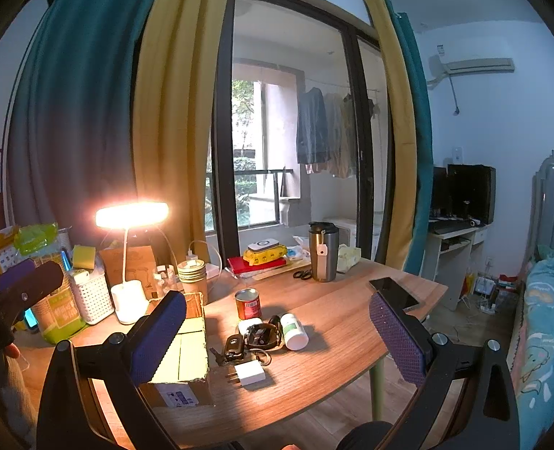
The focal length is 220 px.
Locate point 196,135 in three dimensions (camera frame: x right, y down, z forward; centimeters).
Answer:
(-25.1, -27.8, 62.2)

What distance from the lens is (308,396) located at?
0.263 m

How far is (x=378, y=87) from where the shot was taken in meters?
1.233

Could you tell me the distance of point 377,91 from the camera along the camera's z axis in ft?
4.058

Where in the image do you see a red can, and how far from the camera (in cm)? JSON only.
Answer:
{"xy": [247, 303], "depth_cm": 46.0}

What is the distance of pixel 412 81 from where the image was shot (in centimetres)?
95.8

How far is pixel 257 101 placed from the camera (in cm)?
101.6

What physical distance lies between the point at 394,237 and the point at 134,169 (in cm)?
129.6

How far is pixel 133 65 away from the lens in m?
0.429

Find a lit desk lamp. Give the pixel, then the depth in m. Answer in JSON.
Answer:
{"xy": [129, 303], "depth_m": 0.463}

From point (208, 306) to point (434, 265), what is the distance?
1.230 m

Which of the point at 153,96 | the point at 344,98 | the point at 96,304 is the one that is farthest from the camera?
the point at 344,98

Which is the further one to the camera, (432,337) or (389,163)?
(389,163)

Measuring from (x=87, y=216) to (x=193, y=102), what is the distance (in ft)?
1.639

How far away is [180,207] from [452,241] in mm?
1541

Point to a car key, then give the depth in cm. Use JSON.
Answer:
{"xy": [233, 346], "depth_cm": 36.5}

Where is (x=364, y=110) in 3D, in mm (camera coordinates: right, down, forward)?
(534, -697, 1160)

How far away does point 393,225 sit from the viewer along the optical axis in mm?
1189

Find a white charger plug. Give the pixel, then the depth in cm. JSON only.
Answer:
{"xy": [249, 374], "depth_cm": 29.4}

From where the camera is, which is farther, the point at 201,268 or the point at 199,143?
the point at 199,143

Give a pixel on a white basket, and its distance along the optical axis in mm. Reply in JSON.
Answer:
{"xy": [91, 297], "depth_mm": 389}

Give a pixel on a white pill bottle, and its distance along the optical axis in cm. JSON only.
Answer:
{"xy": [294, 330], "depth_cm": 37.6}

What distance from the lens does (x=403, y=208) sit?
1114 mm
